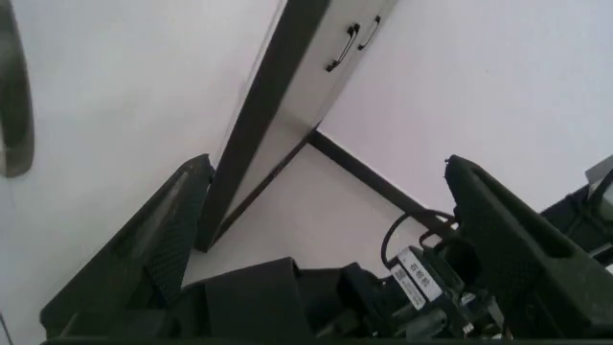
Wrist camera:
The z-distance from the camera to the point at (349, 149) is 40.2 inches.
